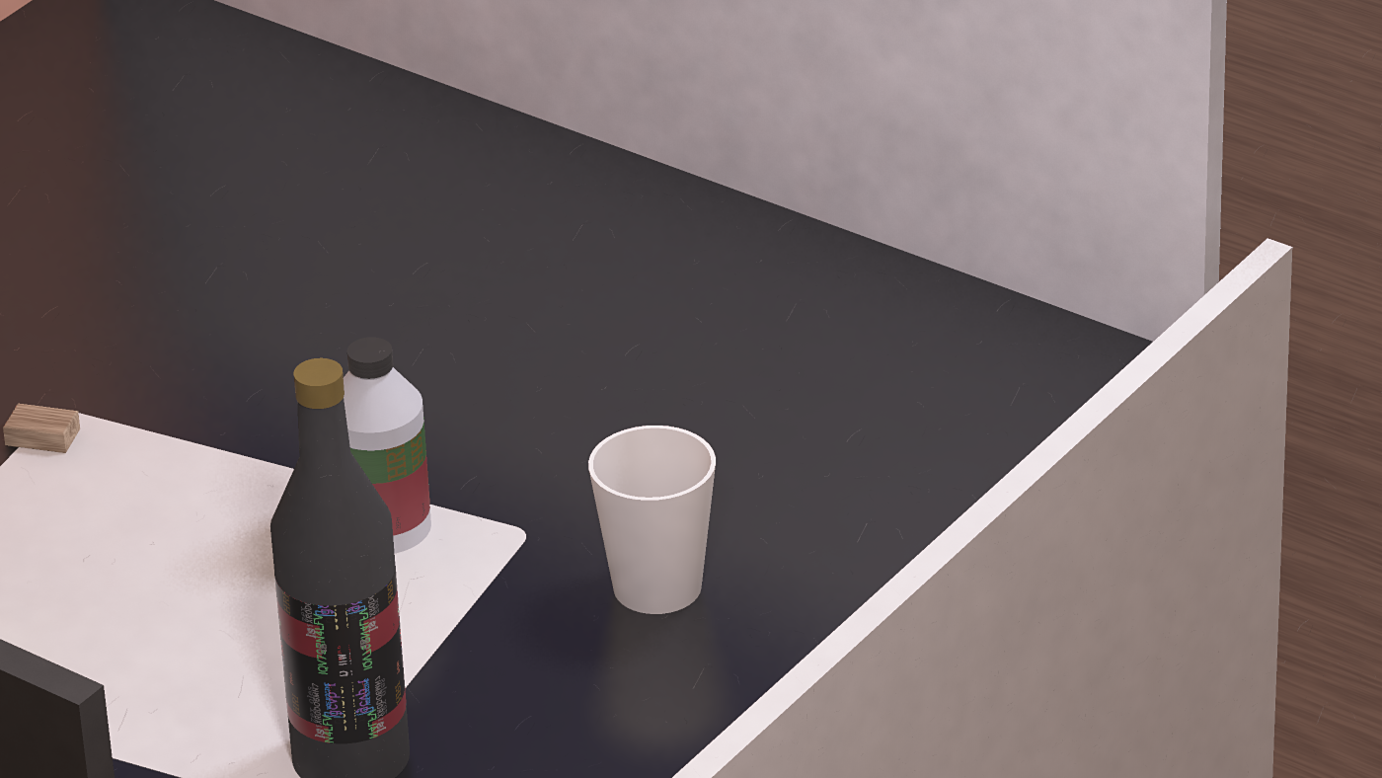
How far from the block near [41, 427] is the spot at [378, 431]? Answer in a sentence.
Answer:
I get 0.29 m.
How long would a straight line from the spot at [1217, 222] to the bottle near [338, 598] be? Tell me briefly.
Answer:
Approximately 0.75 m.
How far into the scene is the bottle near [338, 598], counting from the camera? Tell me briefly.
Answer:
Depth: 3.45 m.
What is the direct line distance between the cup near [653, 513] and the spot at [361, 258]? Tell me briefly.
Answer:
Straight line: 0.50 m.
Depth reading at the block near [41, 427]? Tell me briefly.
Answer:
Around 3.85 m.
Depth estimate for the cup near [653, 513], please. Tell me briefly.
Answer:
About 3.62 m.
Straight-line distance, the spot at [366, 409] to the spot at [937, 1]? Tell me briefly.
Answer:
Approximately 0.52 m.
Work out how far the spot at [961, 437] is from the spot at [929, 518]. Tell me briefly.
Answer:
Best guess: 0.10 m.
